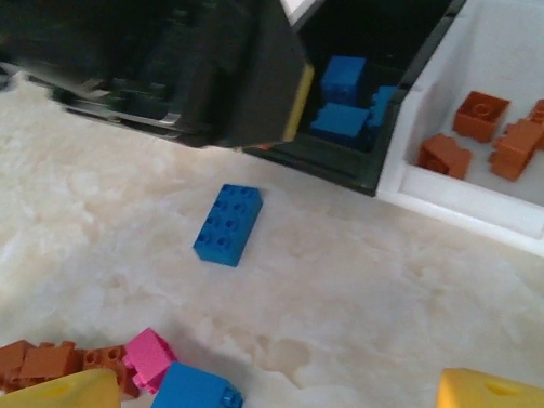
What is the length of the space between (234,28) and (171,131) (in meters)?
0.039

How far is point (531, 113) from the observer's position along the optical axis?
0.328 meters

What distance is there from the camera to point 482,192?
26.8 centimetres

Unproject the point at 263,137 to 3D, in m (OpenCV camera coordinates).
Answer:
(-0.003, -0.026, 0.171)

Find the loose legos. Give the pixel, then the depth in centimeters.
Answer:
(195,398), 23.6 centimeters

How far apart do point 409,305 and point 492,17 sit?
236 mm

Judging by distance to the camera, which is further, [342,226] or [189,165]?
[189,165]

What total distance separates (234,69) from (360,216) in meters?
0.210

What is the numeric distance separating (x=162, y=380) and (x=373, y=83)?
12.59 inches

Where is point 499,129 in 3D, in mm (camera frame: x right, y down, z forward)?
(186, -61, 348)

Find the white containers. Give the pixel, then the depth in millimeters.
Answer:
[470, 212], 272 millimeters

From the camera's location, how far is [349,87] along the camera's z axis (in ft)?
1.222

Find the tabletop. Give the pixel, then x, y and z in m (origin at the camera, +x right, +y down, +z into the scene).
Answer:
[362,290], at (0.063, 0.060, 0.291)

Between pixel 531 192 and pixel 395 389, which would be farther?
pixel 531 192

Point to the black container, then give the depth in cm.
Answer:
[411, 74], 30.0 cm

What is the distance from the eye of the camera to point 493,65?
14.25 inches

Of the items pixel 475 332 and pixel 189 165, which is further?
pixel 189 165

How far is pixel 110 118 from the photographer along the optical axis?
0.157 m

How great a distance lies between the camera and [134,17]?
13.3 cm

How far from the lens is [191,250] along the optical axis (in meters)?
0.341

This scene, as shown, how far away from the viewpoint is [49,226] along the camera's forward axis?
38.8cm
